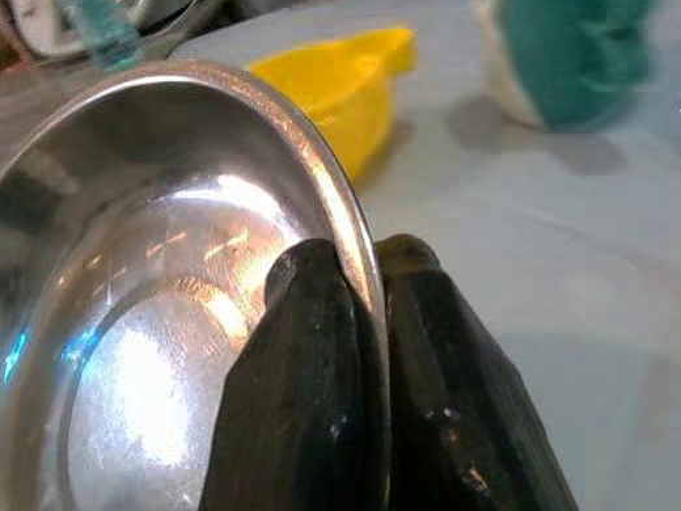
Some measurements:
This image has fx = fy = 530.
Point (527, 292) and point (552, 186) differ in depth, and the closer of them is point (527, 292).
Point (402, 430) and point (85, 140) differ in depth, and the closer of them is point (402, 430).
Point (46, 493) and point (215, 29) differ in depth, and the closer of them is point (46, 493).
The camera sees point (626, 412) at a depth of 0.138 meters.
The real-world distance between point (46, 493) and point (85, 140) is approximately 0.102 meters.
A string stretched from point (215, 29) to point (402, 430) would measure 0.837 meters.
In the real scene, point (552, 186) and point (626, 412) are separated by 0.104 meters, point to point.
